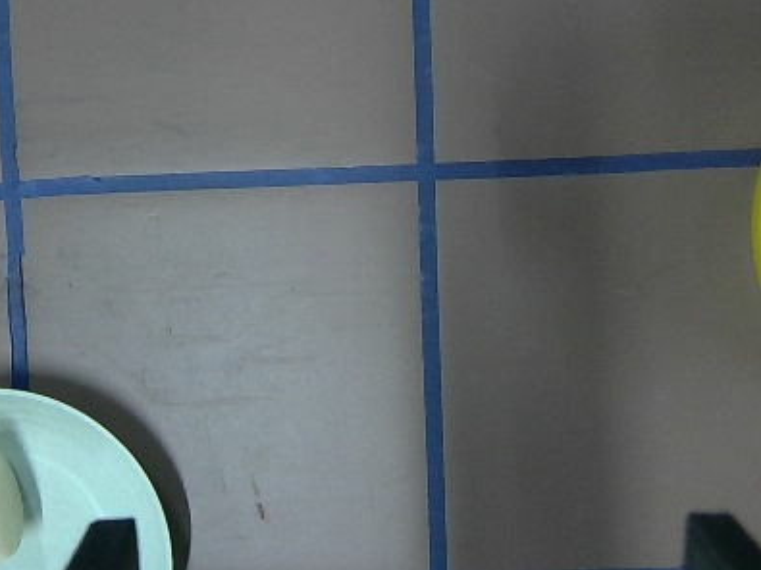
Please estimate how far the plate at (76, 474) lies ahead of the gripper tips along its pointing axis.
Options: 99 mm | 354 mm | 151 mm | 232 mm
354 mm
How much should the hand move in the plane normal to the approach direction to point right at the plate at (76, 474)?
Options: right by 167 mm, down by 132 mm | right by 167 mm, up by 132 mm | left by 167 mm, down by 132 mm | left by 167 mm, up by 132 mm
left by 167 mm, down by 132 mm
